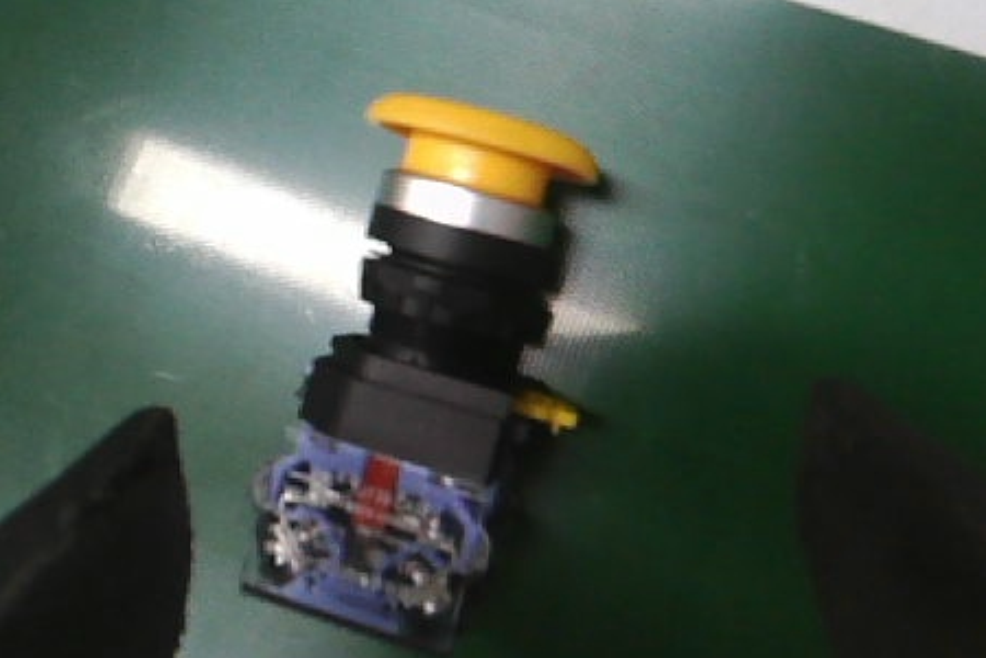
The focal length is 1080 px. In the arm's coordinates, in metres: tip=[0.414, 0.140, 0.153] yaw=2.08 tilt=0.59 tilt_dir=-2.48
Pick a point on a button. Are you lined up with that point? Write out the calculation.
Button: at (423, 384)
Spot straight below the gripper: (549, 462)
Error right in the picture ≈ -0.014 m
Error up in the picture ≈ 0.011 m
Picture right, in the arm's axes = (cos(yaw), sin(yaw)) = (cos(2.08), sin(2.08)) = (-0.487, 0.873)
Picture up, in the arm's axes = (-sin(yaw), cos(yaw)) = (-0.873, -0.487)
Move = error right * picture right + error up * picture up = -0.014 * (-0.487, 0.873) + 0.011 * (-0.873, -0.487) = (-0.003, -0.018) m
New position = tip + move = (0.414, 0.140) + (-0.003, -0.018) = (0.411, 0.122) m
Distance to move = sqrt((-0.003)^2 + (-0.018)^2) = 0.018 m
Lined up (within 0.02 m)? 0.018 < 0.02, so yes
